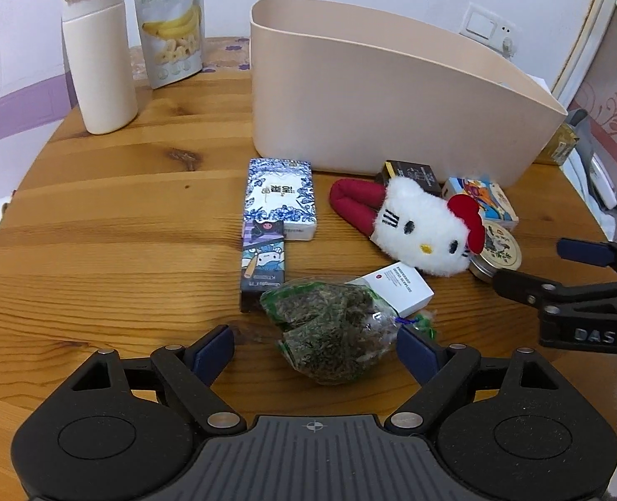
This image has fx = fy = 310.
Query: The spot at (373, 250): how much farther than the spot at (221, 429), in cm? Roughly is fine.
Result: 16 centimetres
Query: What's the camera-distance offset of the spot at (344, 10) beyond the spot at (387, 229), in cm? Roughly is fine.
Result: 9 centimetres
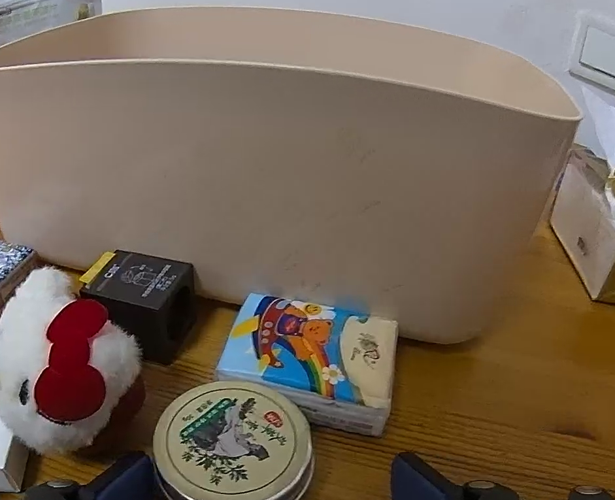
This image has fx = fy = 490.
Query: The spot at (134, 50): how much farther than the spot at (252, 185), in cm? Roughly is fine.
Result: 17 centimetres
Query: What's the camera-distance offset of the spot at (353, 0) beyond the spot at (125, 382), in cm? Roughly is fine.
Result: 39 centimetres
